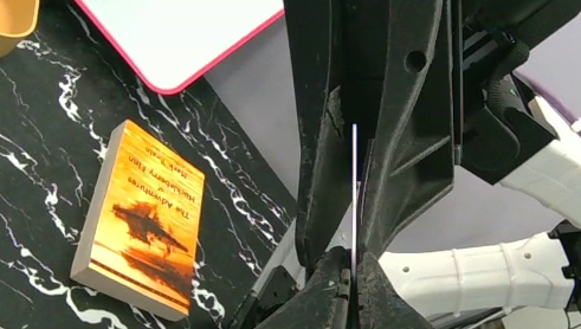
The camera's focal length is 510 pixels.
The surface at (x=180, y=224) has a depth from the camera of 525 millimeters.
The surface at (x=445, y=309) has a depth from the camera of 478 millimeters.
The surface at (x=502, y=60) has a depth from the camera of 294 millimeters.
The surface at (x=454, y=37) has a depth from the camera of 225 millimeters.
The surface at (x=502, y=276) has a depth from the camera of 461 millimeters.
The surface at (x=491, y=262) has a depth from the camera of 469 millimeters.
